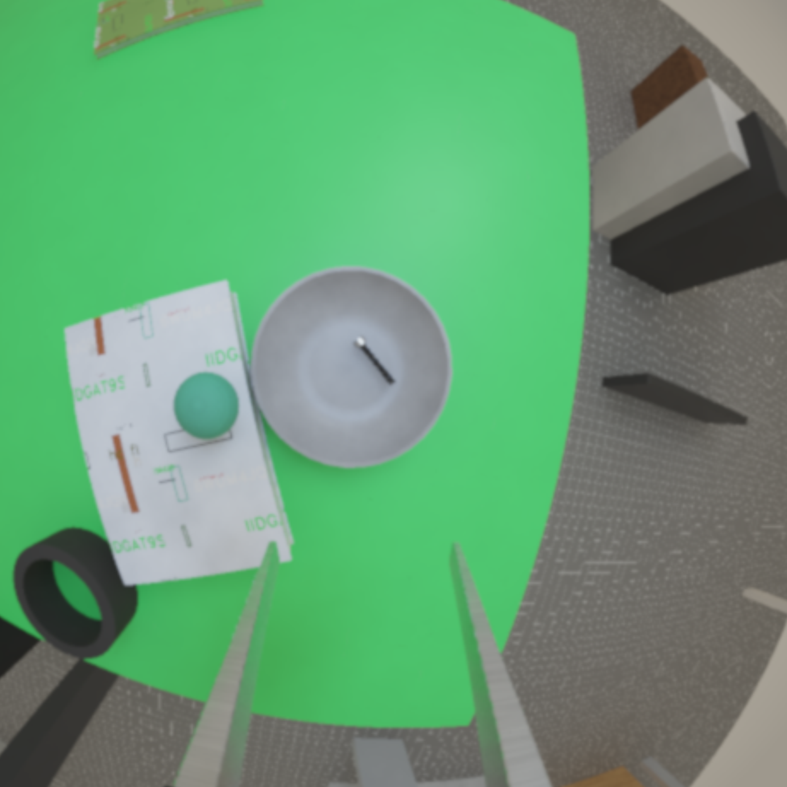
> Vertical offset of the ball w.r.t. gripper axis, end-effector frame. [millimetres]
Up 16 millimeters
> Lining up with the roll of tape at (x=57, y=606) — what's the left/right and up/down move for the gripper?
A) right 261 millimeters and down 155 millimeters
B) left 261 millimeters and up 155 millimeters
C) right 261 millimeters and up 155 millimeters
D) left 261 millimeters and down 155 millimeters
D
> Still short of the book at (x=156, y=466) after the jaws advance 50 millimeters straight ahead?
A) Yes
B) No
A
> Give me the side offset to the bowl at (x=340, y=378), measured from the fingertips. [millimetres]
Left 18 millimeters
> Q: lateral offset of the bolt from the end effector's fingertips. [millimetres]
Right 6 millimeters
> Give me the in-plane correction for aiming the gripper at the spot at (x=142, y=555).
A) right 154 millimeters and down 93 millimeters
B) left 154 millimeters and up 93 millimeters
C) left 154 millimeters and down 93 millimeters
D) right 154 millimeters and up 93 millimeters
C
> How far should the end effector advance along its axis to be level with the ball?
A) 83 millimeters
B) 58 millimeters
A
> State the up/down offset of the bolt from the gripper's pointing line in the gripper's own frame. [millimetres]
Up 12 millimeters
